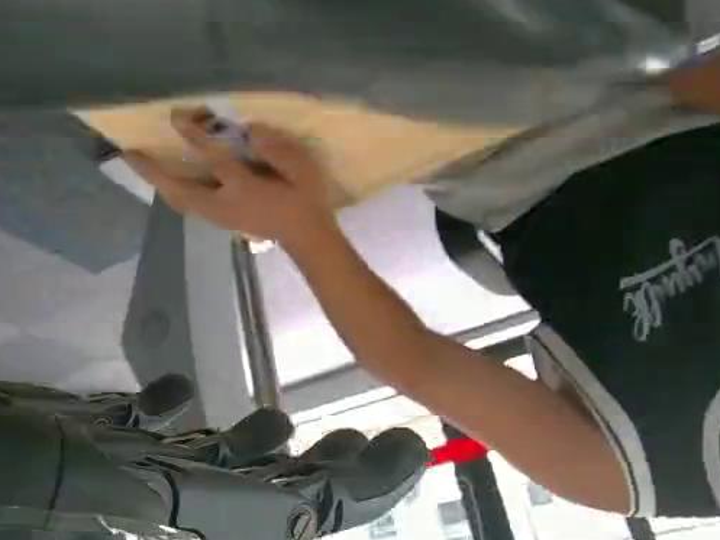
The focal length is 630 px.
From the lens, the surface at (x=277, y=117) is about 49.3 cm away.
The surface at (x=486, y=271) lies at roughly 101.2 cm from the camera.
The distance from the camera to the small pale card seen at (x=225, y=133) comes out to 48.6 cm.
The surface at (x=303, y=168) sits 51.7 cm from the camera.
Looking through the camera, the surface at (x=701, y=18) is about 50.9 cm away.
